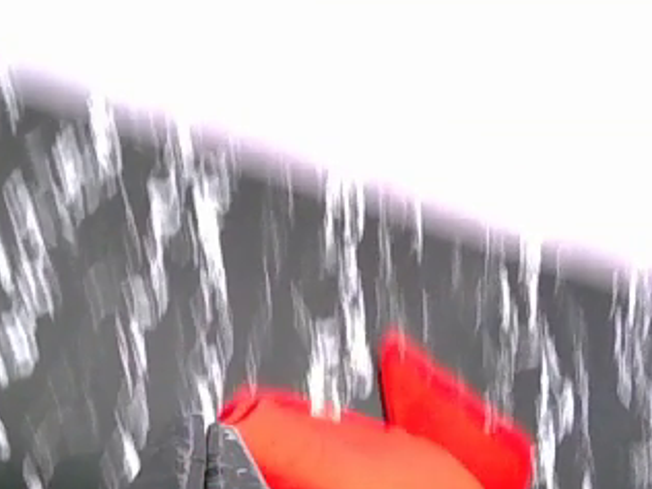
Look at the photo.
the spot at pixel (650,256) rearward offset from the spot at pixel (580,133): 14.1 centimetres.
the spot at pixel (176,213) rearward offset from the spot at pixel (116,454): 15.4 centimetres.
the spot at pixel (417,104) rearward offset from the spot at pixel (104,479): 19.5 centimetres.
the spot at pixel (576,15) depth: 66.4 centimetres.
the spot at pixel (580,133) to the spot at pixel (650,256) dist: 21.5 centimetres.
